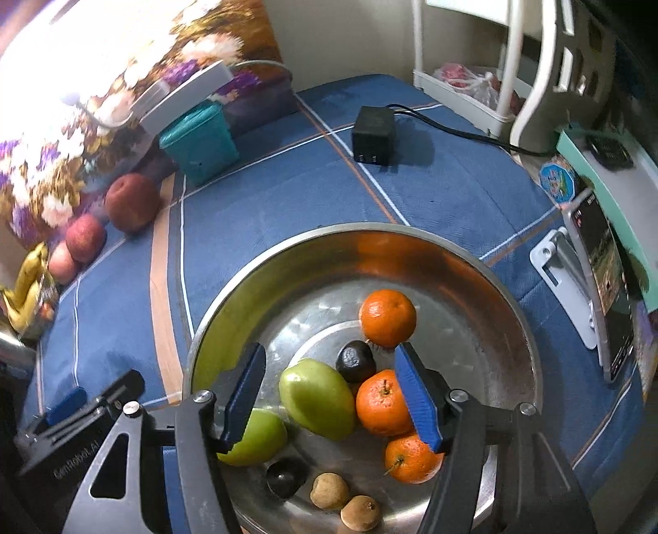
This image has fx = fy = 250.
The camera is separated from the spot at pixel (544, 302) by 154 millimetres.
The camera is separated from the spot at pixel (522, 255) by 173 millimetres.
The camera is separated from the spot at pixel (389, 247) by 170 millimetres.
